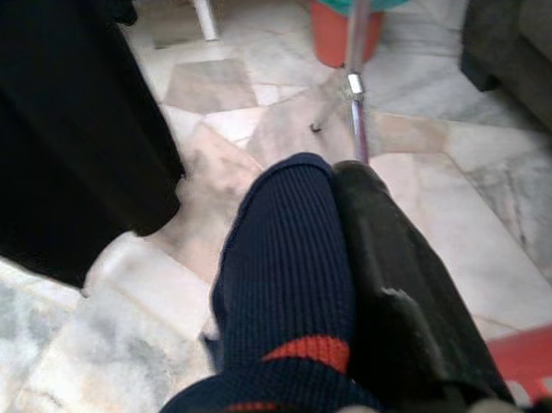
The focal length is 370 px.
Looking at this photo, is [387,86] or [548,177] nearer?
[548,177]

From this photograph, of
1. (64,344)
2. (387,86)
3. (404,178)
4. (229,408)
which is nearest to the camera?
(229,408)

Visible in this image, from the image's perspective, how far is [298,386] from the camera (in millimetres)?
75

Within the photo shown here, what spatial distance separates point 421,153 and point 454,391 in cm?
92.6

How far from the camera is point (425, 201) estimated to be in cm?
85.0

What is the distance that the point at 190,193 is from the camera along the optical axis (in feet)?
2.981

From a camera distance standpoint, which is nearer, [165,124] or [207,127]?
[165,124]

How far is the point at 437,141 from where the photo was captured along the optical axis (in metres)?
0.933

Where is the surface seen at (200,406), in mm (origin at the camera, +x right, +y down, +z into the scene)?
(-14, 38, 72)

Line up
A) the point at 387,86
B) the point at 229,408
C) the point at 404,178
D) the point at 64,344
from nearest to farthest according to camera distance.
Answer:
the point at 229,408 < the point at 64,344 < the point at 404,178 < the point at 387,86

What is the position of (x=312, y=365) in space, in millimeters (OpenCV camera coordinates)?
(8, 33, 77)

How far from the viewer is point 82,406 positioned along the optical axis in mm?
683

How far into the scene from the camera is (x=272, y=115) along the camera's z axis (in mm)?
1022

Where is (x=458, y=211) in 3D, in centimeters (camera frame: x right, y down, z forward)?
(41.2, 1.1, 83.2)

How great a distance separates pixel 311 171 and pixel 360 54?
0.607m

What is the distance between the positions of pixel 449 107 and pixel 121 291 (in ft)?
3.053

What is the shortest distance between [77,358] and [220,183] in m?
0.468

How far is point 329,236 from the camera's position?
0.214ft

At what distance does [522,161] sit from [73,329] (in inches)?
42.12

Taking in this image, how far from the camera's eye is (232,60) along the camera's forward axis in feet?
3.840

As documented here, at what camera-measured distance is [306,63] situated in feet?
3.714

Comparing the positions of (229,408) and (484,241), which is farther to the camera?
(484,241)

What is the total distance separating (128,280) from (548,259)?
2.896 ft
